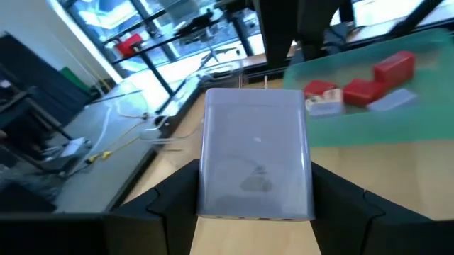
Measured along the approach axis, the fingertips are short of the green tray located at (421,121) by 18.4 centimetres.
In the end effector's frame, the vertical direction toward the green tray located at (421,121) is down.
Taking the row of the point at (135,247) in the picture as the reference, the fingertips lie above it.
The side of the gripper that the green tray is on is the right.
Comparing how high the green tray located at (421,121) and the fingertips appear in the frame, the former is higher.
